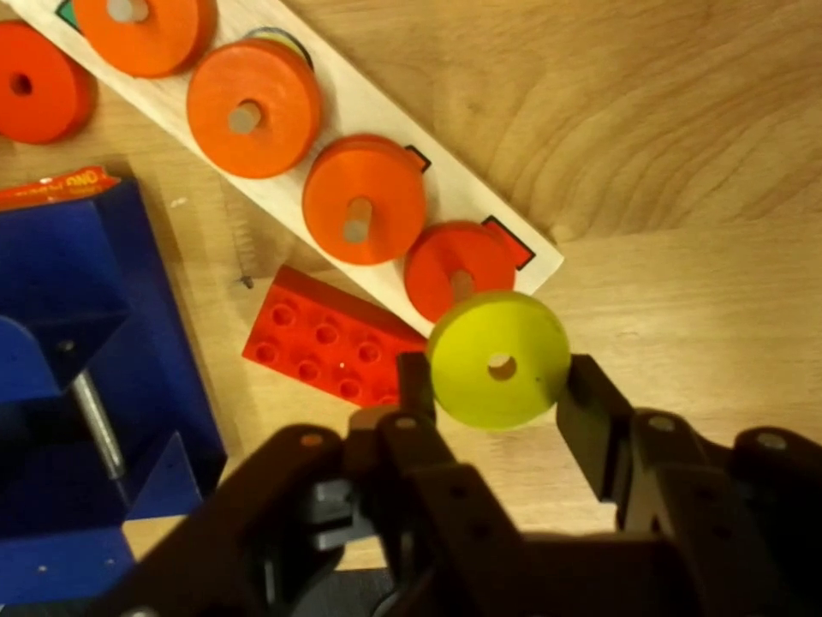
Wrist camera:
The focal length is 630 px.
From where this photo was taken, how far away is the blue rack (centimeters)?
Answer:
22.1
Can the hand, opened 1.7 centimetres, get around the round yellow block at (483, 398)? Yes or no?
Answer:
no
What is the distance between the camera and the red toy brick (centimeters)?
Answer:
22.2
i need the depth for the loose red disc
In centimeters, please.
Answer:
20.1
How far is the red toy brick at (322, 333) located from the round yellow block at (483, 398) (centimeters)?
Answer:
8.0
